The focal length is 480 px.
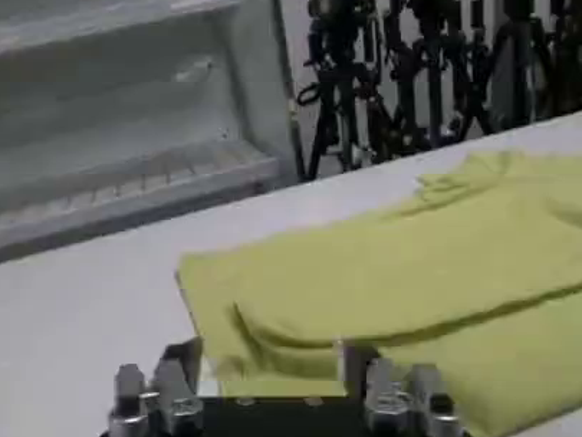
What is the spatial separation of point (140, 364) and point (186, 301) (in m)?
0.08

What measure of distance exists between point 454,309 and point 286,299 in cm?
11.8

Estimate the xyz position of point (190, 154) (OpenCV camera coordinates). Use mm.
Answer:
(-274, -172, 1269)

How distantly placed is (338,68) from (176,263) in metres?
0.89

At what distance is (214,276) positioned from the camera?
1.364 ft

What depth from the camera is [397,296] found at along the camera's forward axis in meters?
0.35

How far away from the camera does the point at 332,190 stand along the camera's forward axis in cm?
59.1

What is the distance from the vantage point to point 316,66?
130.6cm

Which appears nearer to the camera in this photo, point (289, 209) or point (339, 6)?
point (289, 209)

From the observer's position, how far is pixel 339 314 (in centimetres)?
33.3

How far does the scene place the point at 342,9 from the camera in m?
1.12

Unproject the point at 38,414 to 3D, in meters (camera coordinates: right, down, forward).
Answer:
(-0.156, 0.121, 0.273)

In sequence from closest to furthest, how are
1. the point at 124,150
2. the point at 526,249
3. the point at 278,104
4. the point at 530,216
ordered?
1. the point at 526,249
2. the point at 530,216
3. the point at 278,104
4. the point at 124,150

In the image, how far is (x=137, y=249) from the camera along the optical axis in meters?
0.51

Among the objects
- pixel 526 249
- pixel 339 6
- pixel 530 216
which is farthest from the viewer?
pixel 339 6

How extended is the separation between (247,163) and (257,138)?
0.402 ft

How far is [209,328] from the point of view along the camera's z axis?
33.9 centimetres

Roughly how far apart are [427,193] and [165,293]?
295 mm

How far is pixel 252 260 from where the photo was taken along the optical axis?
0.43 metres

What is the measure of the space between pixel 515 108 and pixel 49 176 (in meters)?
1.33

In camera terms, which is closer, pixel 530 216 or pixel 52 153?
pixel 530 216

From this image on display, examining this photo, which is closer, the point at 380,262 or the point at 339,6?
the point at 380,262

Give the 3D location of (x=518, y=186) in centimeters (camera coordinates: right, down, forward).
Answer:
(22.6, -3.2, 50.2)
